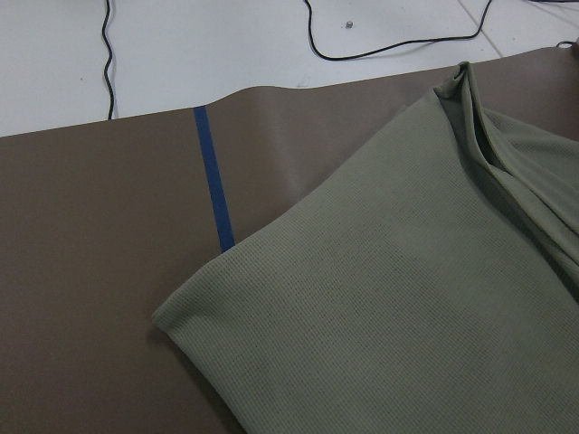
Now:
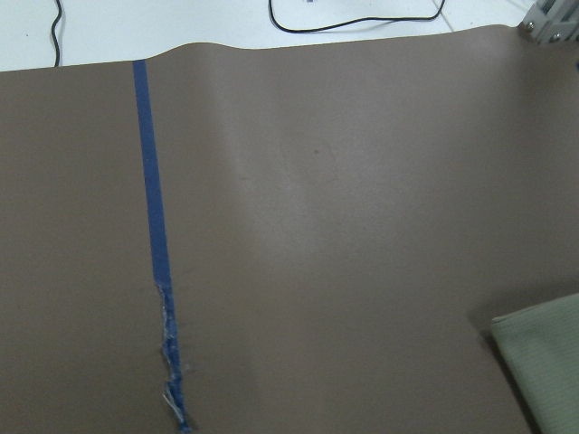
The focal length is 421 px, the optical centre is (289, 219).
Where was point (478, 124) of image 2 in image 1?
[538, 153]
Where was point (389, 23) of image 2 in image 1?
[429, 44]
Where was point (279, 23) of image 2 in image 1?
[320, 52]
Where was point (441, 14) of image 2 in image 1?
[482, 32]
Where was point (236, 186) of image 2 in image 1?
[303, 230]
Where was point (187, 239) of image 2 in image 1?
[261, 286]
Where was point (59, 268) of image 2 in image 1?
[142, 320]
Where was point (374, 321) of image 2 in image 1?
[452, 366]
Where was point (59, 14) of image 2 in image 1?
[109, 57]
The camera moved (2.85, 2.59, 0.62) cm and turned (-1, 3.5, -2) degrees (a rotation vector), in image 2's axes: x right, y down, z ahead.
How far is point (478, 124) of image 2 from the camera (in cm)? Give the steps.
In image 1: (538, 153)
Lens distortion: small
Without the rotation = (538, 153) rotated by (1, -3.5, 2) degrees = (507, 156)
Disparity in y = 156 - 124 = 32 px
Pixels from centre = 156 - 219 = -63 px
Depth = (focal length * move down - pixels from centre * move ahead) / disparity = (421 * 2.59 - (-63) * 0.62) / 32 = (1090.39 - (-39.06)) / 32 = 1129.45 / 32 = 35.3 cm
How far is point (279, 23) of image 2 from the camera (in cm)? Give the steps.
In image 1: (320, 52)
Lens distortion: small
Without the rotation = (320, 52) rotated by (1, -3.5, 2) degrees = (300, 45)
Disparity in y = 45 - 23 = 22 px
Pixels from centre = 45 - 219 = -174 px
Depth = (focal length * move down - pixels from centre * move ahead) / disparity = (421 * 2.59 - (-174) * 0.62) / 22 = (1090.39 - (-107.88)) / 22 = 1198.27 / 22 = 54.5 cm
